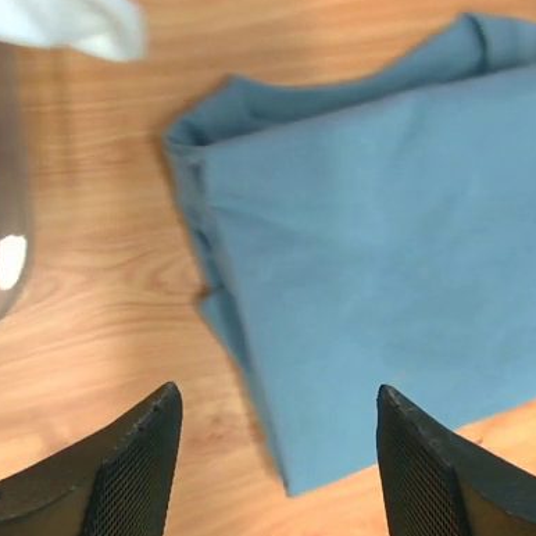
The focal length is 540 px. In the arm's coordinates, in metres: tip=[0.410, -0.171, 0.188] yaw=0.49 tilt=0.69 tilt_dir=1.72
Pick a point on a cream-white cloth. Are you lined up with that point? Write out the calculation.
Cream-white cloth: at (85, 17)
Going straight down, the gripper lands at: (199, 301)
Offset right in the image ≈ -0.049 m
Offset up in the image ≈ 0.119 m
Image right, in the arm's axes = (cos(yaw), sin(yaw)) = (cos(0.49), sin(0.49)) = (0.882, 0.471)
Image up, in the arm's axes = (-sin(yaw), cos(yaw)) = (-0.471, 0.882)
Move = offset right × image right + offset up × image up = -0.049 × (0.882, 0.471) + 0.119 × (-0.471, 0.882) = (-0.099, 0.082) m
Target = tip + move = (0.410, -0.171) + (-0.099, 0.082) = (0.311, -0.089) m
Length of the move = √((-0.099)² + 0.082²) = 0.129 m
Lined up (within 0.02 m)? 0.129 ≥ 0.02, so no
